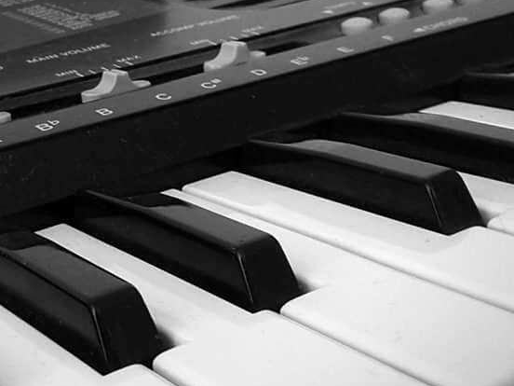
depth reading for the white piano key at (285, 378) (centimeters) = 33.0
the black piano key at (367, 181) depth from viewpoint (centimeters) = 41.1
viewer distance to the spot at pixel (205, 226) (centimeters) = 38.1
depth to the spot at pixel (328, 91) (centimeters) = 46.3
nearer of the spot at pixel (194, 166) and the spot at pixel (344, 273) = spot at pixel (344, 273)
